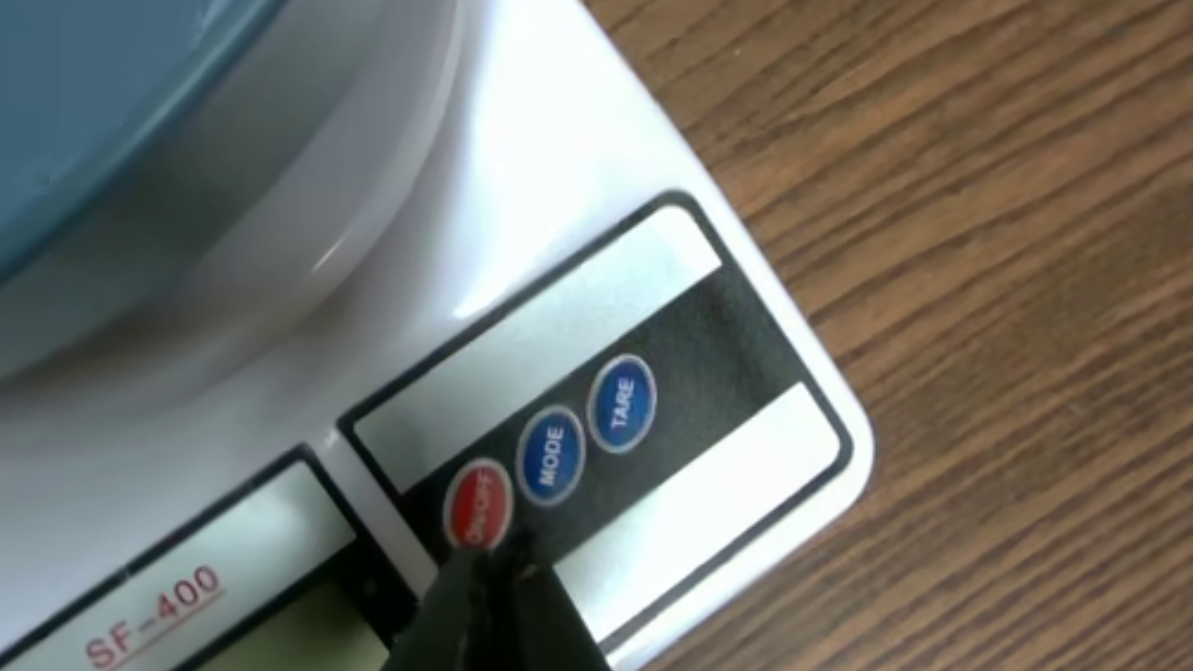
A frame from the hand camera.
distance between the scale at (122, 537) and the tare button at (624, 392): 8.1 centimeters
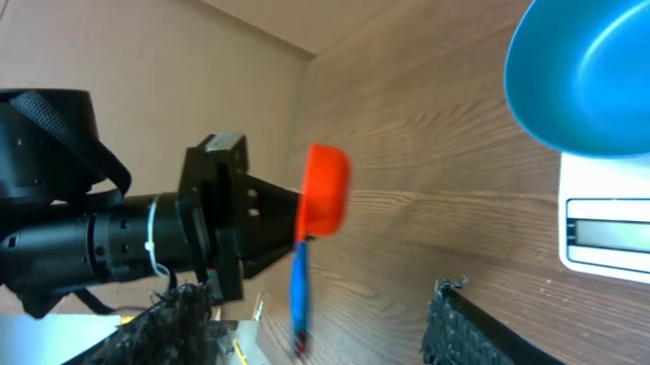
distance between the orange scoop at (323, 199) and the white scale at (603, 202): 23.6 centimeters
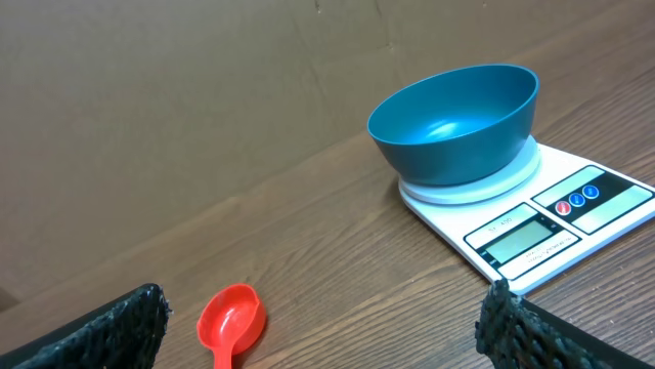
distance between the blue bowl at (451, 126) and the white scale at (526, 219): 16.3 centimeters
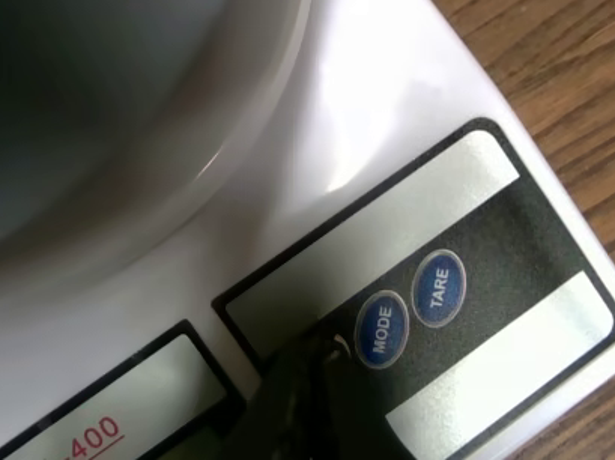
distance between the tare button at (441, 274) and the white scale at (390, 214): 1.6 centimeters
